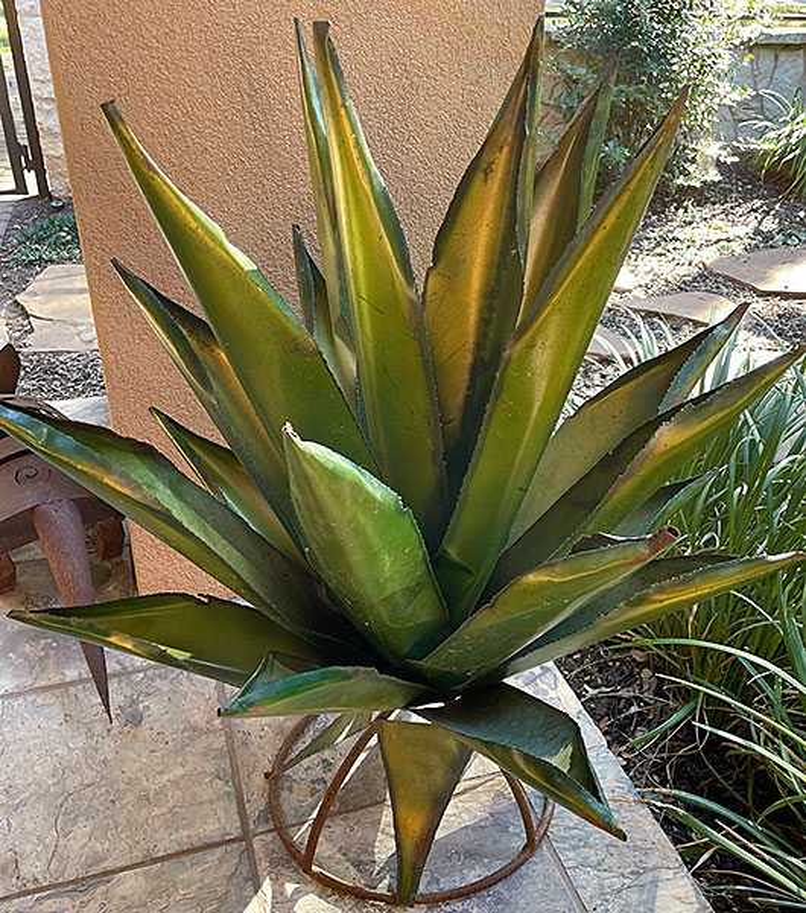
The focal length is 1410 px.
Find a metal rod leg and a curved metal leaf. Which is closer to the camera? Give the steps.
Metal rod leg: pixel (72, 574), depth ≈ 176.9 cm
Curved metal leaf: pixel (540, 381), depth ≈ 131.8 cm
Comparison: 131.8 < 176.9
Closer: curved metal leaf
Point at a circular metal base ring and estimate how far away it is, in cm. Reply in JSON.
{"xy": [330, 796], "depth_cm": 153.2}
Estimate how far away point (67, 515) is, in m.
1.807
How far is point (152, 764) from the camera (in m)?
1.676
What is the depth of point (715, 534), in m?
1.868
